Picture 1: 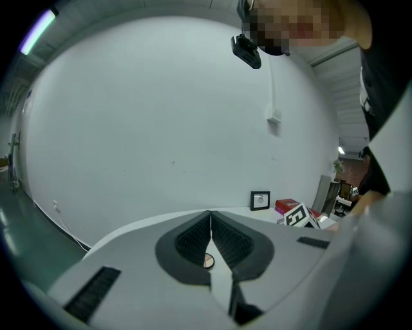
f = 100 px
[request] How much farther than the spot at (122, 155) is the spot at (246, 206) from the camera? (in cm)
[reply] 16.3cm.
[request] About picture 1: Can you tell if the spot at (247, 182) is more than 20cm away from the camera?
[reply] Yes.
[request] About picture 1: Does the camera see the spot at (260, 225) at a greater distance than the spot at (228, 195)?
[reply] No.
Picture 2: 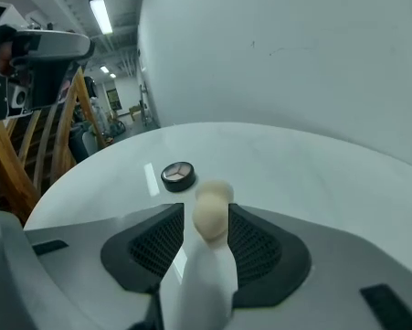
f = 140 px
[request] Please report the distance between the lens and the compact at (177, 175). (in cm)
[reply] 18.6cm.
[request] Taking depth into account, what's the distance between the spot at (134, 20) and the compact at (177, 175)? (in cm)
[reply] 354.0cm.
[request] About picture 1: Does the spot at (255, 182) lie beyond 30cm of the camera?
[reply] Yes.
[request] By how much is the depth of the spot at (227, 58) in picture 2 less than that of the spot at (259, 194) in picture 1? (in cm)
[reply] 14.6cm.
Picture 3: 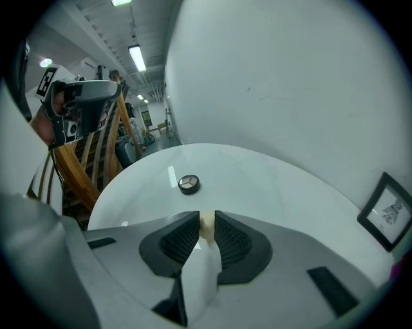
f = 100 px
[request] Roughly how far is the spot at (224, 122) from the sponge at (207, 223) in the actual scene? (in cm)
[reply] 52.8cm.
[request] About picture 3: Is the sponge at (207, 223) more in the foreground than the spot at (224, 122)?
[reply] Yes.
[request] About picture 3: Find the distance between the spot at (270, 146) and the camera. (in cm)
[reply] 29.8cm.
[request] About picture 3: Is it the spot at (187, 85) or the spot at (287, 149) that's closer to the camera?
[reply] The spot at (287, 149).
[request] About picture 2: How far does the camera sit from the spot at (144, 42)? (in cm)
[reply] 150.3cm.
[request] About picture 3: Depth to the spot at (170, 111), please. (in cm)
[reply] 260.1cm.
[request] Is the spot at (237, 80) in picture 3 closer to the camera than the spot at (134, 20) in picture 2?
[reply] Yes.
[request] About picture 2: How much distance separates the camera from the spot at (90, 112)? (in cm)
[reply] 187.0cm.
